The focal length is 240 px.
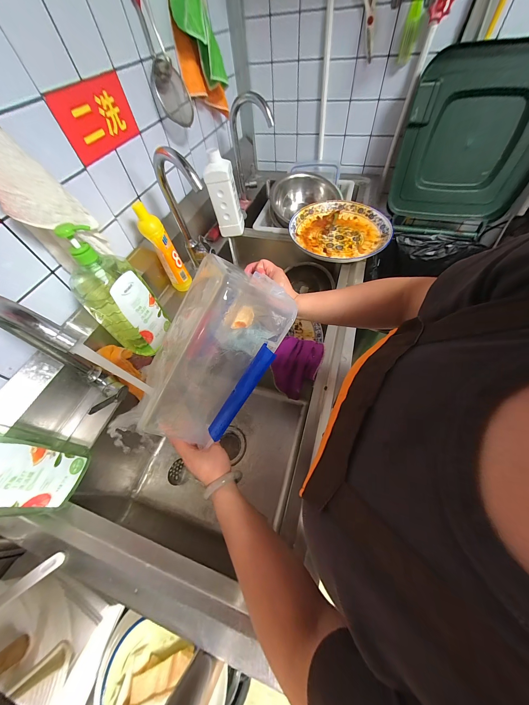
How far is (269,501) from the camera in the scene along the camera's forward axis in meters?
0.626

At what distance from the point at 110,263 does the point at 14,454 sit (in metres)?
0.367

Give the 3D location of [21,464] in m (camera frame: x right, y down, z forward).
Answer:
(-0.351, 0.162, 0.340)

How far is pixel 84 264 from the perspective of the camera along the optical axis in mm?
417

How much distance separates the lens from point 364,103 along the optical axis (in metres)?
0.867

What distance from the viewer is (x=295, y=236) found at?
738 mm

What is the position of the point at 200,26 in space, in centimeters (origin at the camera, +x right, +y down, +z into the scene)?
(-16.7, -85.0, 61.4)

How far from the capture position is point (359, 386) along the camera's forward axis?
0.873 feet

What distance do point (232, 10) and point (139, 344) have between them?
1229mm

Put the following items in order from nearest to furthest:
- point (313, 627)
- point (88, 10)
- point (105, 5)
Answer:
point (313, 627)
point (88, 10)
point (105, 5)

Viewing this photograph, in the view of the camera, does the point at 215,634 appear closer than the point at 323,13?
Yes

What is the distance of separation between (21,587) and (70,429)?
28.6 centimetres

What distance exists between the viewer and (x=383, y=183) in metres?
0.980

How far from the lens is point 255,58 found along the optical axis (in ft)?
2.928

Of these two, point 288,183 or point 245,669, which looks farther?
point 288,183

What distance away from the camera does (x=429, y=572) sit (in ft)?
0.452

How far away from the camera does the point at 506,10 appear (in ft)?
1.921

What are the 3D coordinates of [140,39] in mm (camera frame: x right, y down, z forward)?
(-284, -717, 540)

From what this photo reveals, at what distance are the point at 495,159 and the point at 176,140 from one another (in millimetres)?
1051

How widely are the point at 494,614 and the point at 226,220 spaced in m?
0.909

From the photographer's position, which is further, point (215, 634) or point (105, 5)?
point (105, 5)

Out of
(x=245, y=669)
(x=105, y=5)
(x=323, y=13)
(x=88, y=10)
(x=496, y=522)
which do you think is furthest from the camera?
(x=323, y=13)

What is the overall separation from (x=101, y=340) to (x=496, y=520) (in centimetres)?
67.7
